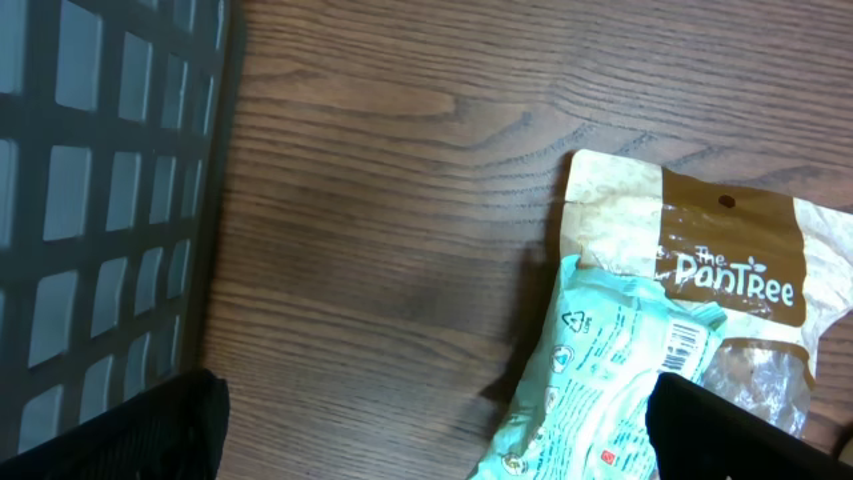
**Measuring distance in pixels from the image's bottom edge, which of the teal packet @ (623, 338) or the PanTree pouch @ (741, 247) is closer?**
The teal packet.

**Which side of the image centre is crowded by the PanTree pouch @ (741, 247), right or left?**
Right.

